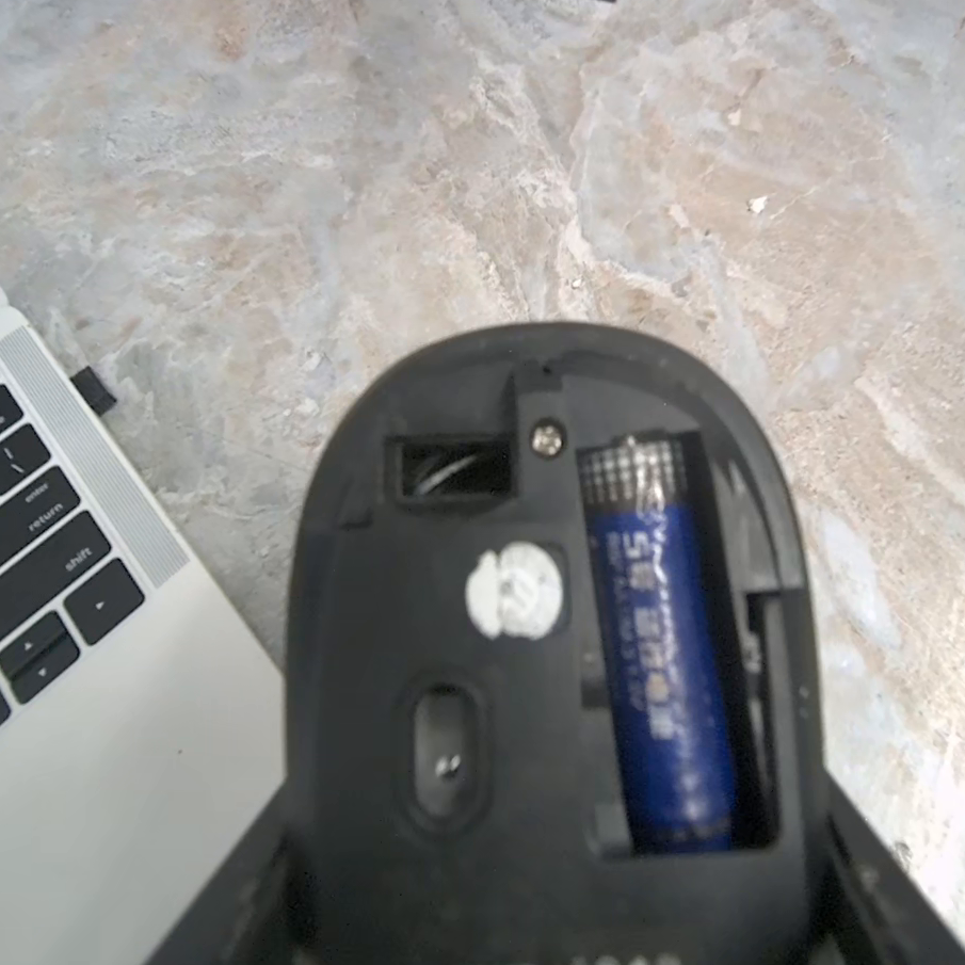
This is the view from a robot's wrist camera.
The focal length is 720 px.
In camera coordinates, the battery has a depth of 7cm.
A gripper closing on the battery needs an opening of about 1cm.
